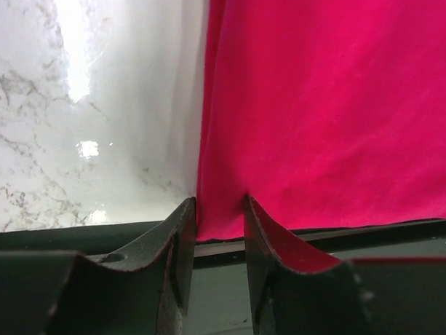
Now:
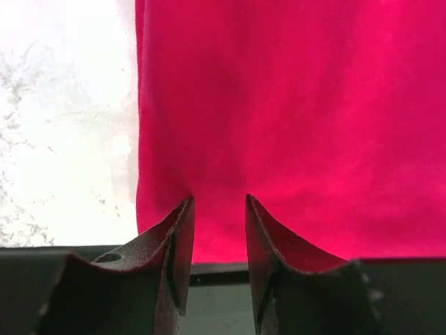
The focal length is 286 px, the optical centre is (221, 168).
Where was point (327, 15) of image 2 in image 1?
out of view
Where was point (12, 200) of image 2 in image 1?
[42, 171]
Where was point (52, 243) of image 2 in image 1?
[83, 223]
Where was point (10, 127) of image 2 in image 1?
[49, 79]
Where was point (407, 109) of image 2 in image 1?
out of view
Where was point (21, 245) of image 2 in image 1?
[47, 226]
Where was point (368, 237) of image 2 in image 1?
[409, 197]
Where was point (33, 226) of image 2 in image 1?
[63, 202]
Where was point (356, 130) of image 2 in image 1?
[410, 84]
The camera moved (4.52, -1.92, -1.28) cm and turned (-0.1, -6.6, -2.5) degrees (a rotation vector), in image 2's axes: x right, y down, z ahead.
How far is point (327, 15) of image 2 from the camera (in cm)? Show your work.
Same point in image 1: out of view, so can't triangulate
Depth ≈ 11.8 cm
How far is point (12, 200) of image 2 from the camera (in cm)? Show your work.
Same point in image 1: (42, 171)
Lens distortion: small
Without the rotation = (42, 171) rotated by (0.1, 6.6, 2.5) degrees = (85, 164)
Disparity in x = 85 − 12 = 73 px
Pixels from centre = 85 − 221 = -136 px
Depth = (focal length × move right − pixels from centre × move ahead) ÷ disparity = (286 × 4.52 − (-136) × (-1.28)) ÷ 73 = (1292.72 − 174.08) ÷ 73 = 1118.64 ÷ 73 = 15.3 cm
